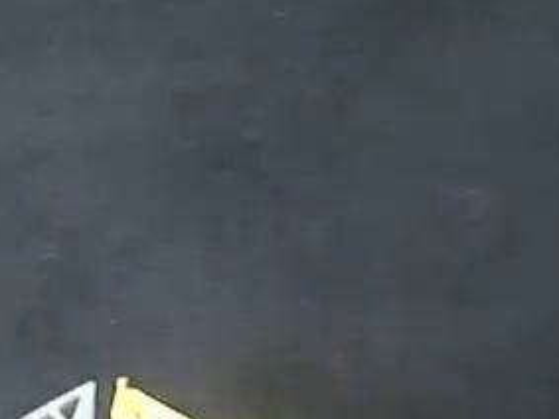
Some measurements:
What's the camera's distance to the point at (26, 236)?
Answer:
17.2cm
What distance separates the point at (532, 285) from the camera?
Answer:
17.0cm
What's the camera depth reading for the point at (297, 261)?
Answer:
17.1cm
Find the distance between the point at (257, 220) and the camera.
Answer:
17.4cm
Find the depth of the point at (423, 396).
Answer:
16.2cm
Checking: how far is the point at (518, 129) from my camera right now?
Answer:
18.2cm
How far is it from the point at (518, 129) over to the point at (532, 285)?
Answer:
3.1cm
